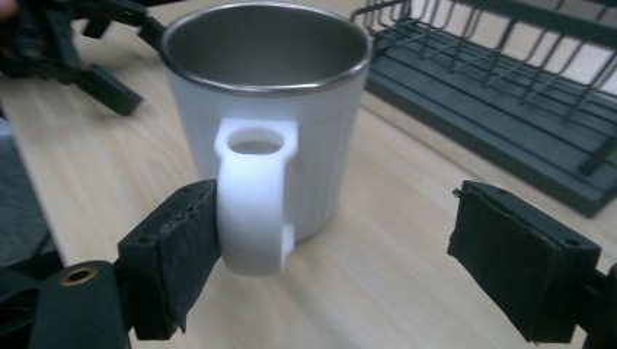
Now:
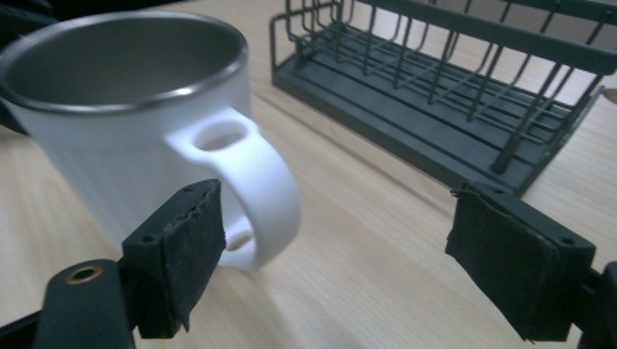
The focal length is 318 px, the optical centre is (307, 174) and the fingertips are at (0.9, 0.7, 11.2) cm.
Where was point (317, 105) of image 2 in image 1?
[391, 99]
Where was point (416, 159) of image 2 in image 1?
[498, 156]
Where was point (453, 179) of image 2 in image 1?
[535, 178]
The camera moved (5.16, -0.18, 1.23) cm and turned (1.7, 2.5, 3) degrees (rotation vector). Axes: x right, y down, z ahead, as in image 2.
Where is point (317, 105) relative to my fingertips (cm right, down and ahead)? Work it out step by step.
In image 1: (391, 99)
Lens distortion: small
Without the rotation = (391, 99) rotated by (-1.7, -2.5, -3) degrees = (372, 106)
Shift in x = 372 - 317 = 55 px
Pixels from centre = 372 - 307 = 65 px
Depth = (focal length * move right - pixels from centre * move ahead) / shift = (318 * 5.16 - 65 * 1.23) / 55 = (1640.88 - 79.95) / 55 = 1560.93 / 55 = 28.4 cm
Right of the camera = (x - centre x) * depth / focal length = (317 - 307) * 28.4 / 318 = 0.9 cm
Down from the camera = (y - centre y) * depth / focal length = (105 - 174) * 28.4 / 318 = -6.2 cm
From the fingertips = (right, down, depth) - fingertips = (0.9, -6.2, 28.4) - (0.9, 0.7, 11.2) = (0.0, -6.9, 17.2) cm
Would the fingertips close on that exact spot? no
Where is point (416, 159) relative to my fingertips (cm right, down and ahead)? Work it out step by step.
In image 1: (498, 156)
Lens distortion: small
Without the rotation = (498, 156) rotated by (-1.7, -2.5, -3) degrees = (478, 156)
Shift in x = 478 - 416 = 62 px
Pixels from centre = 478 - 307 = 171 px
Depth = (focal length * move right - pixels from centre * move ahead) / shift = (318 * 5.16 - 171 * 1.23) / 62 = (1640.88 - 210.33) / 62 = 1430.55 / 62 = 23.1 cm
Right of the camera = (x - centre x) * depth / focal length = (416 - 307) * 23.1 / 318 = 7.9 cm
Down from the camera = (y - centre y) * depth / focal length = (159 - 174) * 23.1 / 318 = -1.1 cm
From the fingertips = (right, down, depth) - fingertips = (7.9, -1.1, 23.1) - (0.9, 0.7, 11.2) = (7.0, -1.8, 11.9) cm
Would the fingertips close on that exact spot? no
